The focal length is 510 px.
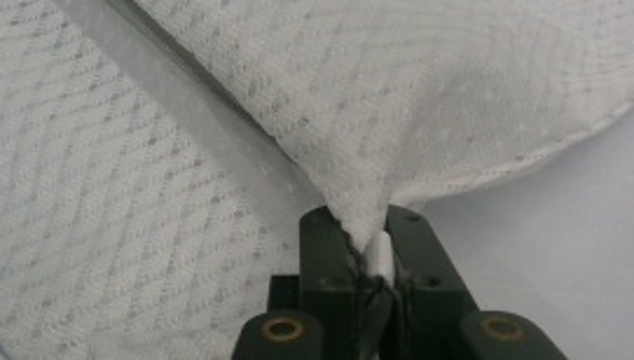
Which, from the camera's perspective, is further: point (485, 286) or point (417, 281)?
point (485, 286)

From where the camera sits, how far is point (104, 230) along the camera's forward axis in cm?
12.8

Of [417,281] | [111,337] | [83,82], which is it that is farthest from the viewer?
[83,82]

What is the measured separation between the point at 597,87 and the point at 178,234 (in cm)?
13.6

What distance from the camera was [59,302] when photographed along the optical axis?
0.116m

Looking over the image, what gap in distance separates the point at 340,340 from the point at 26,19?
0.155 metres

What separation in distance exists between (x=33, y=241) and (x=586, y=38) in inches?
7.26

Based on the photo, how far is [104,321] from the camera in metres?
0.113

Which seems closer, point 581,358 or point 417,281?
point 417,281

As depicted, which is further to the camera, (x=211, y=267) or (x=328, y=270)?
(x=211, y=267)

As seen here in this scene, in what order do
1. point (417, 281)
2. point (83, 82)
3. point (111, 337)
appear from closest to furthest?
point (417, 281) → point (111, 337) → point (83, 82)

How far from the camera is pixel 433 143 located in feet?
0.441

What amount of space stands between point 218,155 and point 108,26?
62 mm

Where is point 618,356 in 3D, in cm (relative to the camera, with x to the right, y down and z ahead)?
(8.1, 4.7, 13.2)

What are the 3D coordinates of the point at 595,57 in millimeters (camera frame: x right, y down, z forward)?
(93, -41, 173)

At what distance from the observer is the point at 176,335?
111 mm

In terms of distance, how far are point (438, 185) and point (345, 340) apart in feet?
0.220

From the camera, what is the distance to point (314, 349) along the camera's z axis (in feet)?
0.213

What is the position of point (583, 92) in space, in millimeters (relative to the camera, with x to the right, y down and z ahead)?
(82, -27, 159)

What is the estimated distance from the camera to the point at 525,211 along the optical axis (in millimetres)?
149

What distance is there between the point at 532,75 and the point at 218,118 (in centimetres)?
9.4

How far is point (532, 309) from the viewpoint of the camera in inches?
5.39

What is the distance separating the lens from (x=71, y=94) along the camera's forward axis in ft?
0.505
